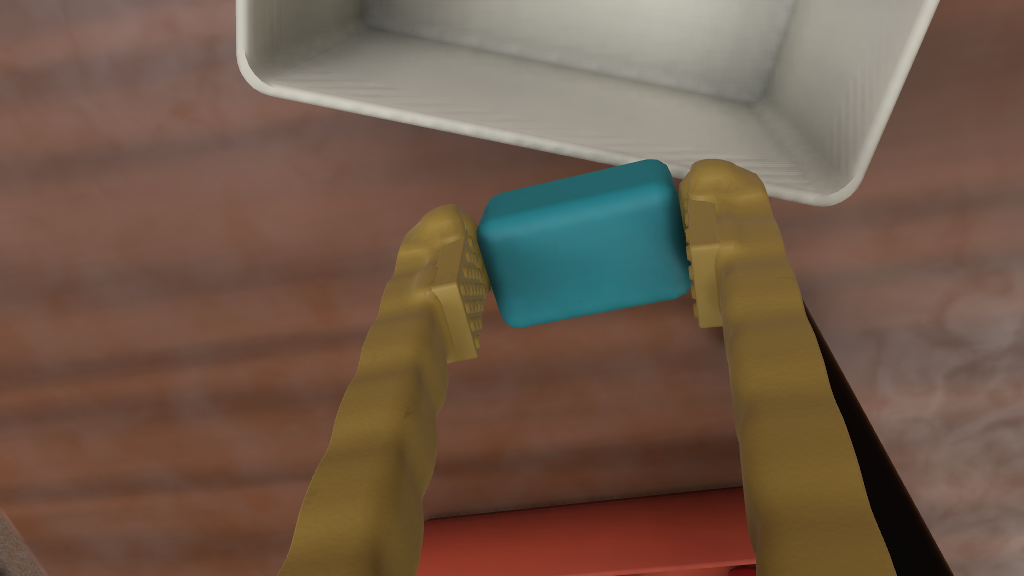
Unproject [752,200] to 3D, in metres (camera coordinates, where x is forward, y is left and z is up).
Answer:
(0.148, -0.050, 0.018)

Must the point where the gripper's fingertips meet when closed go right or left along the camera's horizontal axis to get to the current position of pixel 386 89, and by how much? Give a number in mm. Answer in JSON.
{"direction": "left", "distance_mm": 55}

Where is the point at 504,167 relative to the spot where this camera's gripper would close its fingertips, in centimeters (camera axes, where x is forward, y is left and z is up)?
(16.1, 2.0, 4.4)

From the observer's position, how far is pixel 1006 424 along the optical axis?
0.369 m

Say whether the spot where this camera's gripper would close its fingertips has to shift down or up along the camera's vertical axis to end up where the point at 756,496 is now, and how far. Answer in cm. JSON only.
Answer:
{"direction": "down", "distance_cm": 3.6}

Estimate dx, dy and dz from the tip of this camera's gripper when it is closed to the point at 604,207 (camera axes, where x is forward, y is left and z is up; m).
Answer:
(-0.012, -0.004, 0.005)

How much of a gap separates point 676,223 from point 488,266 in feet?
0.147

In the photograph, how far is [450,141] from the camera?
1.082ft

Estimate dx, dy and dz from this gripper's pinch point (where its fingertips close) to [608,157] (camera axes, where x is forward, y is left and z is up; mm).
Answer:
(31, -11, 25)

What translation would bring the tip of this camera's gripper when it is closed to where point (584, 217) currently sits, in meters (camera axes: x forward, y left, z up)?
(-0.011, 0.000, 0.003)

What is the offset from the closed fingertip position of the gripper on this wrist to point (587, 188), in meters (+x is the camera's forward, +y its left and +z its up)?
(-0.005, -0.001, 0.011)

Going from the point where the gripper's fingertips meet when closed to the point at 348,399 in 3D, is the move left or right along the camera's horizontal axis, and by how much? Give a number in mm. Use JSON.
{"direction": "left", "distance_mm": 42}

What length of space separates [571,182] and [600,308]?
0.104ft

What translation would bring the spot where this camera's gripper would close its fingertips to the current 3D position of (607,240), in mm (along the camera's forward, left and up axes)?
(-10, -5, -2)

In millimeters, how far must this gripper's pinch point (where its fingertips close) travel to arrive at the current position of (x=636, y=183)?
19

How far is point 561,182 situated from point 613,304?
3.3cm

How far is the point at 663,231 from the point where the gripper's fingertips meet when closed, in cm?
2.1

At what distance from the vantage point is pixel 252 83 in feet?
0.670

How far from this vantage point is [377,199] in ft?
1.138

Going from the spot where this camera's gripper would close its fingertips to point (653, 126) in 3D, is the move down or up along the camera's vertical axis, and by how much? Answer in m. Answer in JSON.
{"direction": "up", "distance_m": 0.041}
